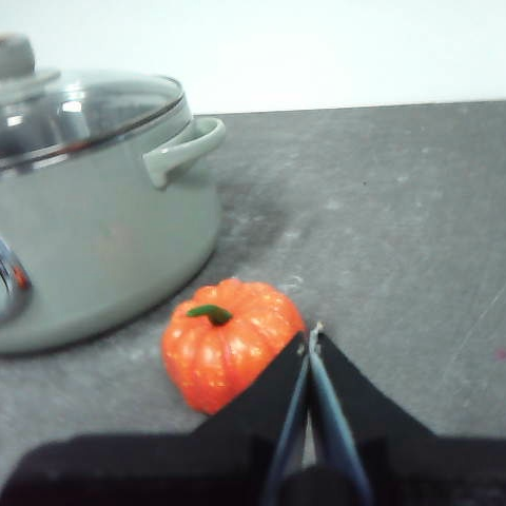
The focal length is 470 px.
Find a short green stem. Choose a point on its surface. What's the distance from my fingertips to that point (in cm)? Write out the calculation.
Where the fingertips would meet: pixel (309, 343), depth ≈ 13.4 cm
Short green stem: pixel (210, 313), depth ≈ 25.9 cm
Forward = object depth − fingertip depth = 25.9 − 13.4 = 12.5 cm
Right of the fingertips ≈ -5.4 cm
Down from the fingertips ≈ 0.8 cm
Straight-line distance = √(forward² + right² + down²) = √(12.5² + (-5.4)² + 0.8²) = 13.6 cm
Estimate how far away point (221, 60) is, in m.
0.804
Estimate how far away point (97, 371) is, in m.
0.321
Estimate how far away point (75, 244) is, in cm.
29.5
